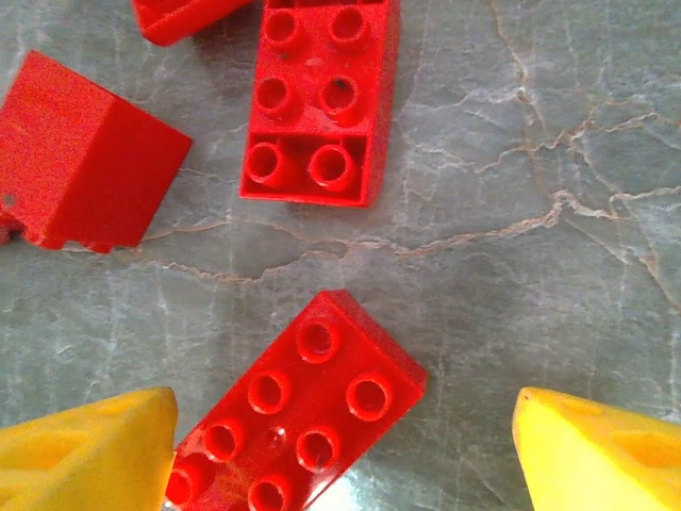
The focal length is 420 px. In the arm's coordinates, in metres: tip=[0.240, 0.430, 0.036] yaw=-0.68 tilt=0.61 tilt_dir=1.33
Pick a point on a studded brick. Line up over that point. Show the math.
Studded brick: pixel (298, 415)
Going straight down, the gripper lands at: (346, 408)
Error right in the image: about -0.009 m
Error up in the image: about -0.001 m
Image right, in the arm's axes = (cos(yaw), sin(yaw)) = (cos(-0.68), sin(-0.68)) = (0.778, -0.629)
Image up, in the arm's axes = (-sin(yaw), cos(yaw)) = (0.629, 0.778)
Move = error right * image right + error up * image up = -0.009 * (0.778, -0.629) + (-0.001) * (0.629, 0.778) = (-0.008, 0.005) m
New position = tip + move = (0.240, 0.430) + (-0.008, 0.005) = (0.232, 0.435) m
Length of the move = sqrt((-0.008)^2 + 0.005^2) = 0.009 m
Lined up to begin with (within 0.02 m)? 0.009 < 0.02, so yes
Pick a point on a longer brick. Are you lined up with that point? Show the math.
Longer brick: pixel (319, 96)
Going straight down, the gripper lands at: (346, 408)
Error right in the image: about -0.003 m
Error up in the image: about 0.069 m
Image right, in the arm's axes = (cos(yaw), sin(yaw)) = (cos(-0.68), sin(-0.68)) = (0.778, -0.629)
Image up, in the arm's axes = (-sin(yaw), cos(yaw)) = (0.629, 0.778)
Move = error right * image right + error up * image up = -0.003 * (0.778, -0.629) + 0.069 * (0.629, 0.778) = (0.041, 0.056) m
New position = tip + move = (0.240, 0.430) + (0.041, 0.056) = (0.281, 0.486) m
Length of the move = sqrt(0.041^2 + 0.056^2) = 0.069 m
Lined up (within 0.02 m)? 0.069 >= 0.02, so no
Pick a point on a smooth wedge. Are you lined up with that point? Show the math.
Smooth wedge: pixel (85, 154)
Going straight down, the gripper lands at: (346, 408)
Error right in the image: about -0.059 m
Error up in the image: about 0.058 m
Image right, in the arm's axes = (cos(yaw), sin(yaw)) = (cos(-0.68), sin(-0.68)) = (0.778, -0.629)
Image up, in the arm's axes = (-sin(yaw), cos(yaw)) = (0.629, 0.778)
Move = error right * image right + error up * image up = -0.059 * (0.778, -0.629) + 0.058 * (0.629, 0.778) = (-0.009, 0.082) m
New position = tip + move = (0.240, 0.430) + (-0.009, 0.082) = (0.231, 0.512) m
Length of the move = sqrt((-0.009)^2 + 0.082^2) = 0.082 m
Lined up (within 0.02 m)? 0.082 >= 0.02, so no
